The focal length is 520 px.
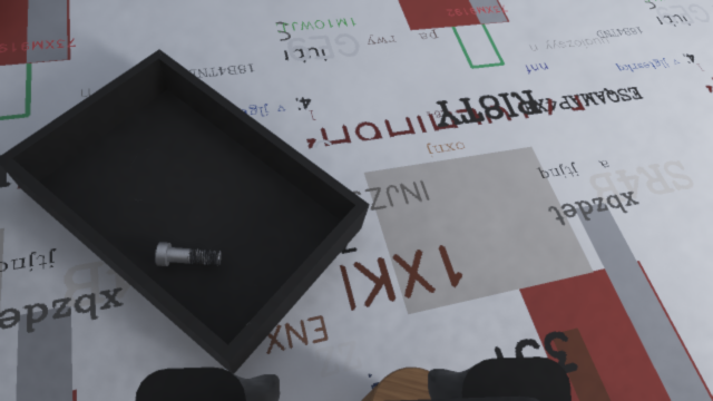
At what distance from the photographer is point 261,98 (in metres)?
0.34

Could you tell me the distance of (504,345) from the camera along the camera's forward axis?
28.3 centimetres

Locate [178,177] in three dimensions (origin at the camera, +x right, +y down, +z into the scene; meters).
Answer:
(-0.104, -0.013, 0.301)

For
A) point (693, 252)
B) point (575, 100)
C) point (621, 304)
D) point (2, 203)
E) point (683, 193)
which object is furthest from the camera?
point (575, 100)

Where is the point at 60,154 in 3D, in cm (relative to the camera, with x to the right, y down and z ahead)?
(-16.5, -2.6, 28.8)

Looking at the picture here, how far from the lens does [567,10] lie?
16.93 inches

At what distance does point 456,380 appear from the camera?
10.0 cm

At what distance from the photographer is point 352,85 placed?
35.8cm

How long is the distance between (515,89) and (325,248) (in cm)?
20.4

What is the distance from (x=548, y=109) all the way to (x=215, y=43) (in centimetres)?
24.1

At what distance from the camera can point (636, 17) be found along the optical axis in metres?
0.44

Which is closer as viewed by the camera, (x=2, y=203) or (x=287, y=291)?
(x=287, y=291)

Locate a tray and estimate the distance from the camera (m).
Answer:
[193,196], 0.297 m

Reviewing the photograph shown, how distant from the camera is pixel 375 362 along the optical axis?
26.9 centimetres

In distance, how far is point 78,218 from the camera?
0.827ft

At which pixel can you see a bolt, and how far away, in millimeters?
(184,255), 269 millimeters

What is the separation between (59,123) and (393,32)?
0.23m

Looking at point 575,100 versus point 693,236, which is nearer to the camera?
point 693,236

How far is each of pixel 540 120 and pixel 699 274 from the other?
0.14 metres
